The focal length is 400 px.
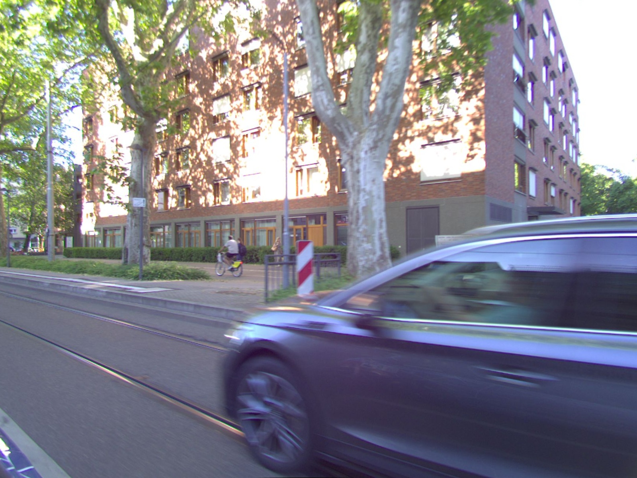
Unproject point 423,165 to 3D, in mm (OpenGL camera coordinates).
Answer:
(5127, 3515, -19675)

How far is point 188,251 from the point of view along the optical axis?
1136 inches

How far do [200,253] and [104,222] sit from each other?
64.7 ft

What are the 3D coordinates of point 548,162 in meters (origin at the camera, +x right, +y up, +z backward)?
(18.51, 5.96, -32.51)

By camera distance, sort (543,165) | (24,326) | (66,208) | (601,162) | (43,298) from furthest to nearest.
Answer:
(601,162), (66,208), (543,165), (43,298), (24,326)

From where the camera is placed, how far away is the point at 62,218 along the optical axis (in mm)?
55735

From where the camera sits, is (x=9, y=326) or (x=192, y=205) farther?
(x=192, y=205)

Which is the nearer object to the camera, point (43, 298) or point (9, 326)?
point (9, 326)

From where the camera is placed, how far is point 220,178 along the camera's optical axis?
2938 cm

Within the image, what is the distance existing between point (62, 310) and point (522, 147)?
81.5ft

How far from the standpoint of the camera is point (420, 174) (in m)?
19.7

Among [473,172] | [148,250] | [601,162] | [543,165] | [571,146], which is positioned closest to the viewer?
[148,250]

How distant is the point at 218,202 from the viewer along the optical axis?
30198mm

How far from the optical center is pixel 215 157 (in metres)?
29.7

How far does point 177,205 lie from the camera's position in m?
32.9

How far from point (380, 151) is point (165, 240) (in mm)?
30071

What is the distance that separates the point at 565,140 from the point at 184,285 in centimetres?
4324

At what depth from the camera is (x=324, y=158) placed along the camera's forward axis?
23486mm

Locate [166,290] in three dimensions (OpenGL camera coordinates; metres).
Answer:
(-4.11, -1.35, -10.60)

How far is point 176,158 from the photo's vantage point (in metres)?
33.1

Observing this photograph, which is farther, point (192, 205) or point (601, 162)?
point (601, 162)

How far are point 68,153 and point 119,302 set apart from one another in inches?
2285

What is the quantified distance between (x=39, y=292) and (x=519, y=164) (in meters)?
25.1
